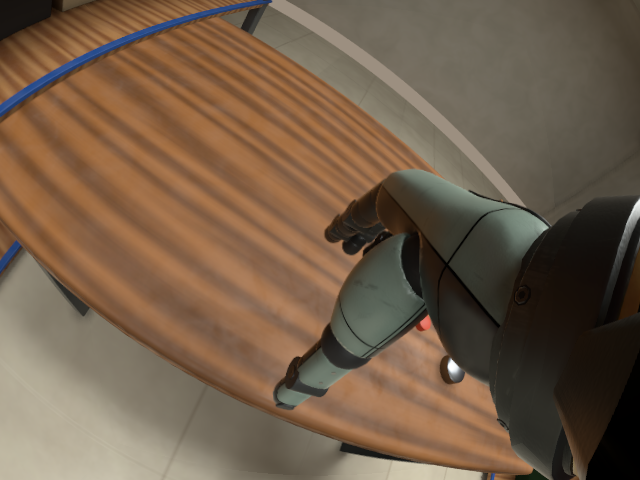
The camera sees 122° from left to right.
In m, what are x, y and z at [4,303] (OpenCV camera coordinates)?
(-1.090, 0.219, 0.604)

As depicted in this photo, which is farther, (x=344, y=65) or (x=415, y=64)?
(x=415, y=64)

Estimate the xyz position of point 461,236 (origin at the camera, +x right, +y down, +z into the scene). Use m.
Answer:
(0.035, -0.001, 0.069)

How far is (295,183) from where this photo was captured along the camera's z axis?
45.2 cm

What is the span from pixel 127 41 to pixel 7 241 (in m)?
0.777

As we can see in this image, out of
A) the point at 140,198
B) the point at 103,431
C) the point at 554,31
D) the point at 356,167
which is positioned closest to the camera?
the point at 140,198

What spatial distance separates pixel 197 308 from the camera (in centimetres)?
29.4

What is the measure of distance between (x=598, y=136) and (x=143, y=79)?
508.4 cm

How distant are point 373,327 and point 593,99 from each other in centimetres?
479.5

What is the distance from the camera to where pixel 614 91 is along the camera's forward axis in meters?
2.260

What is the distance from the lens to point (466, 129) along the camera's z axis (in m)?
3.679

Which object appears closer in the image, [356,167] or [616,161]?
[356,167]

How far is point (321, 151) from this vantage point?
20.59 inches

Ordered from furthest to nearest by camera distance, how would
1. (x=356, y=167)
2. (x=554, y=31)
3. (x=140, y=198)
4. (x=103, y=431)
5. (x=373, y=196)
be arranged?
(x=554, y=31) → (x=103, y=431) → (x=356, y=167) → (x=140, y=198) → (x=373, y=196)

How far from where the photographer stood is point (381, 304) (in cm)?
9.0

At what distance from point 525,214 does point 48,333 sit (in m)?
1.180

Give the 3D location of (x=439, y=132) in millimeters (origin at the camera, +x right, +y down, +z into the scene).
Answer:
(1418, -1276, 3212)

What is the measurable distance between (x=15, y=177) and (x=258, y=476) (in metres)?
1.109

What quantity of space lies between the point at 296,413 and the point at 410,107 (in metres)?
3.444

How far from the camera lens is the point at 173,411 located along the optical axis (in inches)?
31.64

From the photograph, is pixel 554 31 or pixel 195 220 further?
pixel 554 31

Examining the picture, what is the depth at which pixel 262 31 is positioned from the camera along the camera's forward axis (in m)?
2.272

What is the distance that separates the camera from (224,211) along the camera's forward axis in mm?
365
